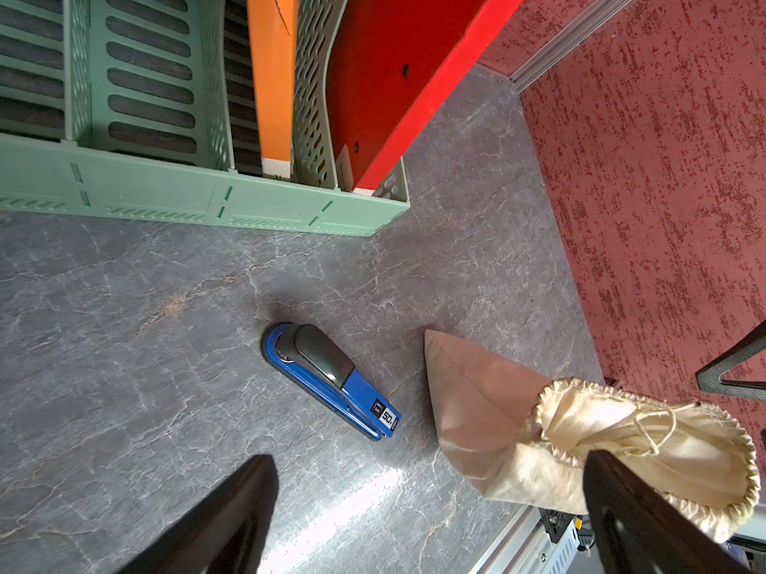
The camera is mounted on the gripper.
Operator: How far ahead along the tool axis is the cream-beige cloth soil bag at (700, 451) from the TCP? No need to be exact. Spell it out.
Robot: Eight centimetres
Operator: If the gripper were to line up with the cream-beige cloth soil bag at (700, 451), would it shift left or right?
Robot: Right
